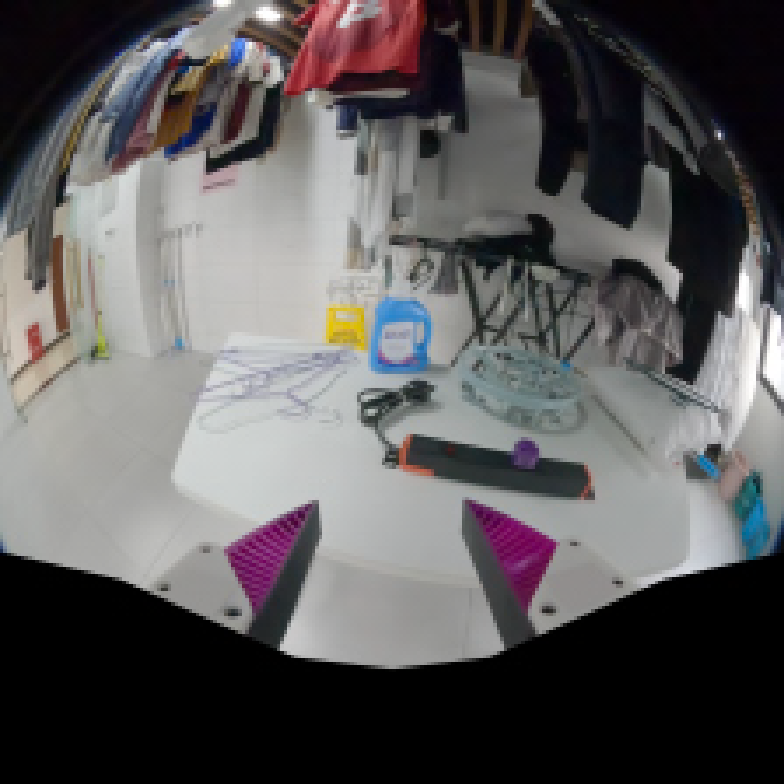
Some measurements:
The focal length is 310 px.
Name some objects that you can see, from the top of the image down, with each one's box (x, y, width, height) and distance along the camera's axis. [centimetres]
- black folding rack: [388, 234, 207, 134]; 166.0 cm
- blue detergent bottle: [371, 276, 59, 98]; 71.9 cm
- yellow caution sign: [326, 304, 42, 46]; 173.9 cm
- clear plastic basket: [458, 346, 126, 84]; 66.0 cm
- black orange power strip: [399, 434, 196, 66]; 45.8 cm
- purple round object: [511, 441, 28, 28]; 42.3 cm

